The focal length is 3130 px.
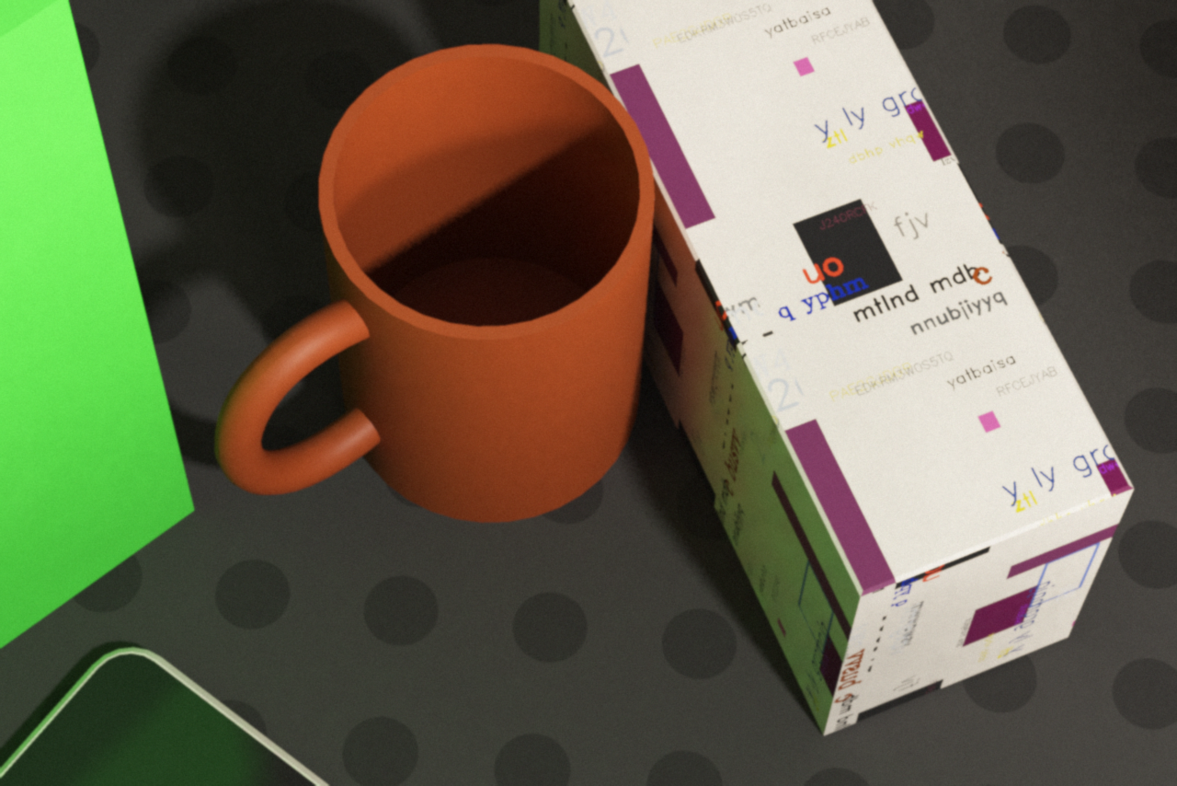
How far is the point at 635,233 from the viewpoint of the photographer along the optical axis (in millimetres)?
642

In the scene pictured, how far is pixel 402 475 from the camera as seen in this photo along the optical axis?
70.9 cm

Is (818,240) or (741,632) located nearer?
(818,240)

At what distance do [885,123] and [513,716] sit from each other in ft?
0.511

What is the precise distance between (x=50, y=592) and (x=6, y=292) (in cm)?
13.3

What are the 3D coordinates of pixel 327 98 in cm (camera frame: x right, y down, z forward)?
(-6.4, -7.2, 76.5)

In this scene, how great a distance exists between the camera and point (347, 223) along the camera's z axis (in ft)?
2.219

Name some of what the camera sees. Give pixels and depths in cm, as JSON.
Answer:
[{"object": "box", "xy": [849, 348], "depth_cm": 64.2}]

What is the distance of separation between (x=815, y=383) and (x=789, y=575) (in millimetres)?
53

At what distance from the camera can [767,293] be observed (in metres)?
0.647

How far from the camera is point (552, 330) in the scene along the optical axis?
0.634 meters

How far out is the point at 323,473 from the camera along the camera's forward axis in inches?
27.36

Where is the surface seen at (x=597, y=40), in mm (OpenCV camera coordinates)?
(2, -76, 672)

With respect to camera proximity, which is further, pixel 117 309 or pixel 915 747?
pixel 915 747

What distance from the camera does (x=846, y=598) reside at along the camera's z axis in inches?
24.85

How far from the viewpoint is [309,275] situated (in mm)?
744

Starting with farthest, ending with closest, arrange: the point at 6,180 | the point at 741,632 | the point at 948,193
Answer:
the point at 741,632 > the point at 948,193 > the point at 6,180

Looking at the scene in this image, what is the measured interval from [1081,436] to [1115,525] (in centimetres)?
2.5
